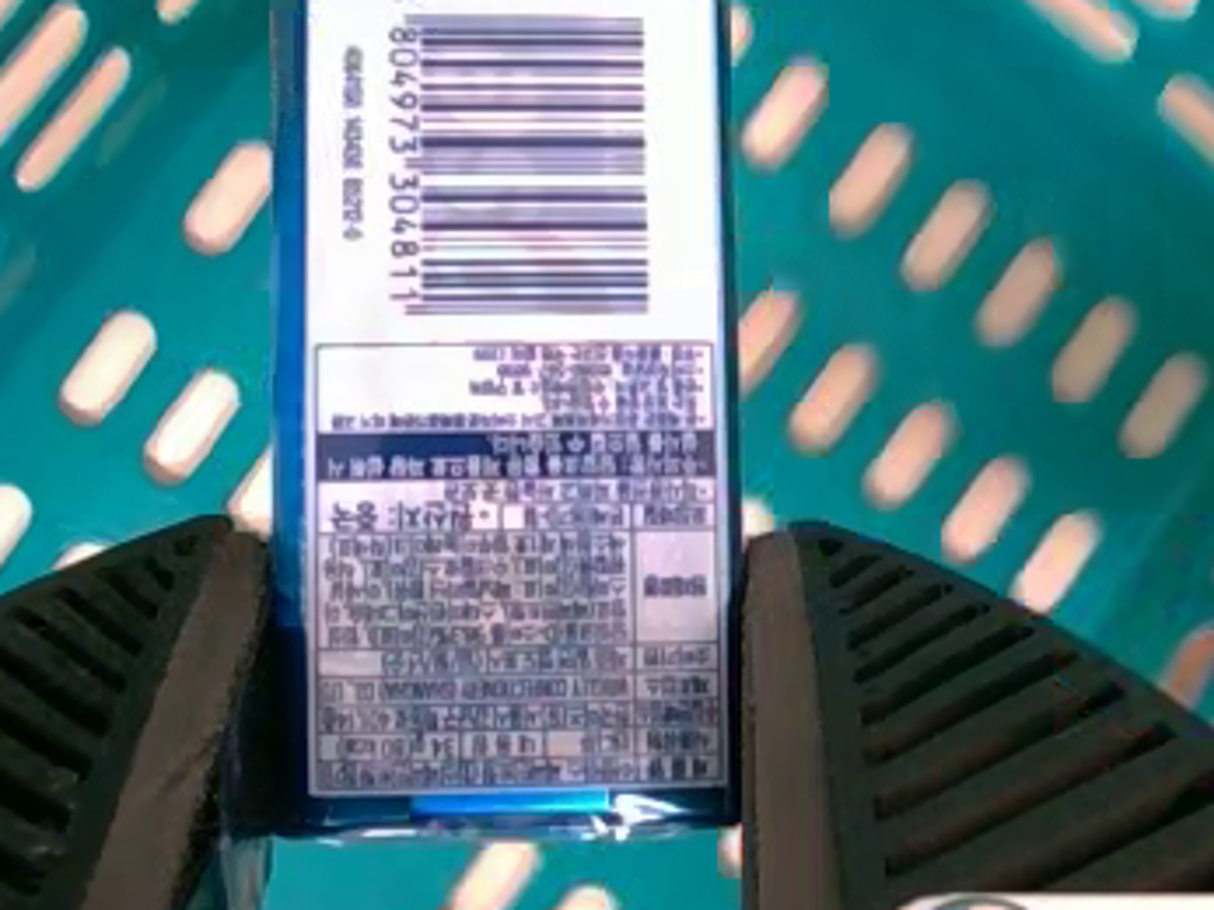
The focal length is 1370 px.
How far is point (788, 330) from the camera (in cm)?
25.4
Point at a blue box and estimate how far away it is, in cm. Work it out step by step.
Pixel: (516, 411)
Opposite edges: (275, 377), (730, 371)
Apparent span = √((730 − 275)² + (377 − 371)²) = 455 px
True span ≈ 3.9 cm
Depth = focal length × true span / apparent span = 1370 × 3.9 / 455 = 11.7 cm
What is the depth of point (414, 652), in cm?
11.5
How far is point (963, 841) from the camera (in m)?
0.084
